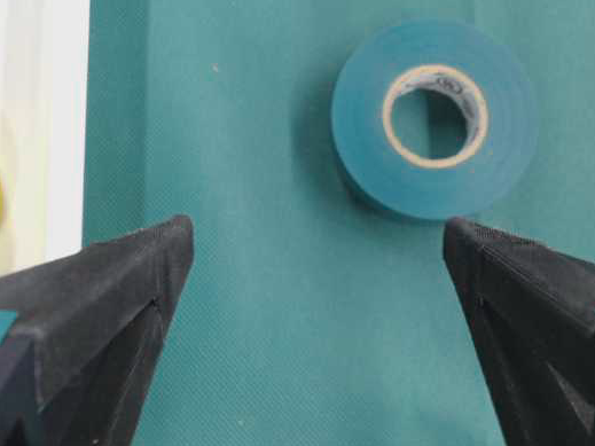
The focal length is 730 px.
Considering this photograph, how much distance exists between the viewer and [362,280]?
25.6 cm

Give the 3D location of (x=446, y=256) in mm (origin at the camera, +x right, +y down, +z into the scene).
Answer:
(34, 8, 165)

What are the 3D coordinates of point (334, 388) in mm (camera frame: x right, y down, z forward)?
(13, 56, 250)

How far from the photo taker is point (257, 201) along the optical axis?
10.17 inches

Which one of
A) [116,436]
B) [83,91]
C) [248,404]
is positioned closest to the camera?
[116,436]

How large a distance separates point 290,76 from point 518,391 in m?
0.166

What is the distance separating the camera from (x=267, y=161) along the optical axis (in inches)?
10.27

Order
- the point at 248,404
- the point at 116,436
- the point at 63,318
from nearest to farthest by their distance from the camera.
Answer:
the point at 63,318
the point at 116,436
the point at 248,404

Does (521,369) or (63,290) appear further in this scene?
(521,369)

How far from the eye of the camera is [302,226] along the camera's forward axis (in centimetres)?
25.8

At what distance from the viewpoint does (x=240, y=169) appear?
10.23 inches

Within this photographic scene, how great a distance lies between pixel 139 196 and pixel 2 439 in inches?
6.76

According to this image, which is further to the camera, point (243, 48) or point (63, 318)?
point (243, 48)

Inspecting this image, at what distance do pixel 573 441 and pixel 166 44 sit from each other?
0.657ft

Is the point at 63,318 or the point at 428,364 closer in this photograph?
the point at 63,318

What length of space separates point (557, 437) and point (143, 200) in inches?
6.78

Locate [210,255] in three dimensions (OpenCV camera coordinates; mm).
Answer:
(-30, 11, 255)

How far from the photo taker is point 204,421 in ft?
0.808

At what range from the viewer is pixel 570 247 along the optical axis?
26.2cm

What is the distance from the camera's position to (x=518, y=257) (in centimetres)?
12.7

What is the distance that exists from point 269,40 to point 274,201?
0.197ft

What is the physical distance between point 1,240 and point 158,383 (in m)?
0.074

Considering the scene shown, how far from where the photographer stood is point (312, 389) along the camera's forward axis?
9.84 inches
